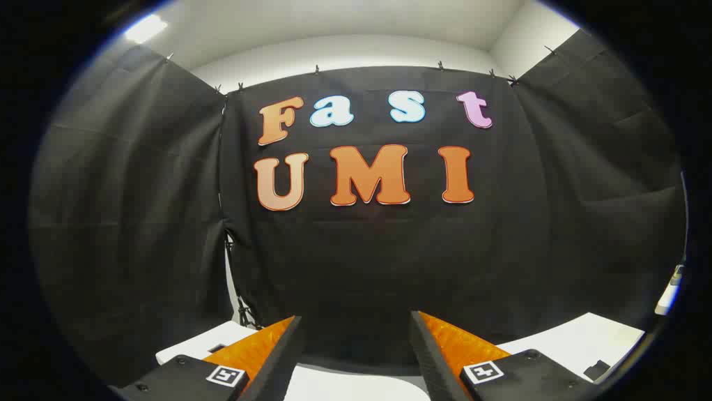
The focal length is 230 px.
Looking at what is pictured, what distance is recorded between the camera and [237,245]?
1212 mm

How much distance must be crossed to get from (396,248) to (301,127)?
2.934 ft

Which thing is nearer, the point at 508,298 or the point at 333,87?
the point at 508,298

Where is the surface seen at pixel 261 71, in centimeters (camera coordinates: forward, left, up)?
(134.4, 69.6, 113.7)

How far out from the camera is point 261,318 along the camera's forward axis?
1.175 meters

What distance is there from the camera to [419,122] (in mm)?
1102

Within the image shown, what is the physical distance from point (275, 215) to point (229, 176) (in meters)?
0.444

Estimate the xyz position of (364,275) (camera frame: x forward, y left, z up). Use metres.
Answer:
(1.039, -0.042, -0.412)

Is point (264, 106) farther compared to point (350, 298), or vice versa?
point (264, 106)

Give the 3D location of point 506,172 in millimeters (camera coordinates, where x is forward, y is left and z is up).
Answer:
(1002, -776, 192)

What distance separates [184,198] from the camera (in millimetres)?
962

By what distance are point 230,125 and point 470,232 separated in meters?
1.603

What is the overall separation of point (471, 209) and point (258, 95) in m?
1.517

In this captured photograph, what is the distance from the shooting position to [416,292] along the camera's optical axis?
993 millimetres

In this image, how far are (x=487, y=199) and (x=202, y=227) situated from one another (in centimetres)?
151.2

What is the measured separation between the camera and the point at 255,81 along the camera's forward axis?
135.4cm

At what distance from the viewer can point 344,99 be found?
118.7cm

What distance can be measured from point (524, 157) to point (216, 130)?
73.84 inches

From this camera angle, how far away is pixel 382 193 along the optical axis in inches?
42.03

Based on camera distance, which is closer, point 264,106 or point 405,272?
point 405,272

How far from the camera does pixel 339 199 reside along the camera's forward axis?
3.590 feet
